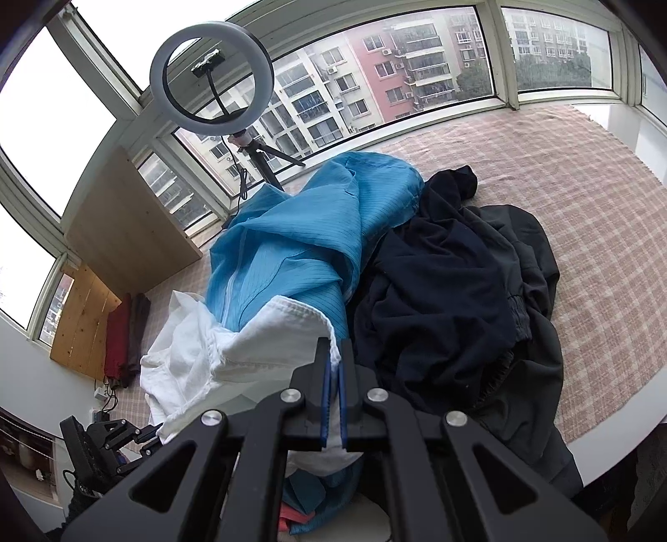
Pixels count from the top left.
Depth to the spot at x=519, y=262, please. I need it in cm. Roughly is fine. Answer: 21 cm
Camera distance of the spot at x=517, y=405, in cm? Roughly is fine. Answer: 17 cm
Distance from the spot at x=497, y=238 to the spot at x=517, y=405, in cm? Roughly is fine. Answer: 18 cm
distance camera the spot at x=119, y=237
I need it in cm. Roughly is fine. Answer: 56 cm
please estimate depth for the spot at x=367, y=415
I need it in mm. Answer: 69 mm
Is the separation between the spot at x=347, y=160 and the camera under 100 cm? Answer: yes
